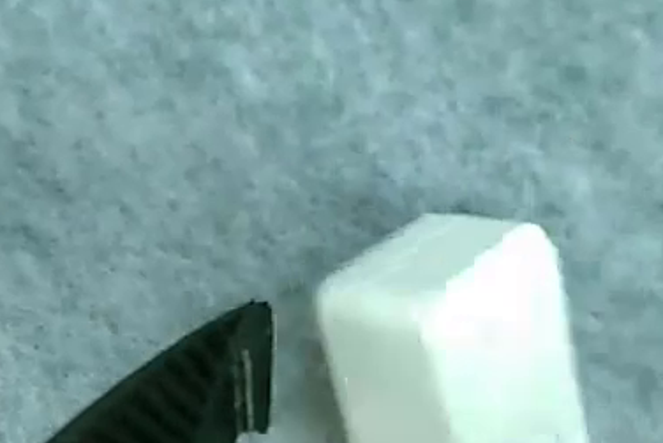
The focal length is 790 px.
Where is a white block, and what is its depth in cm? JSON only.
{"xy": [443, 325], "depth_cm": 9.6}
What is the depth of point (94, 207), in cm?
13.9
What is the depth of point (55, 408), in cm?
16.0
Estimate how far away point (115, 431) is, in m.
0.096
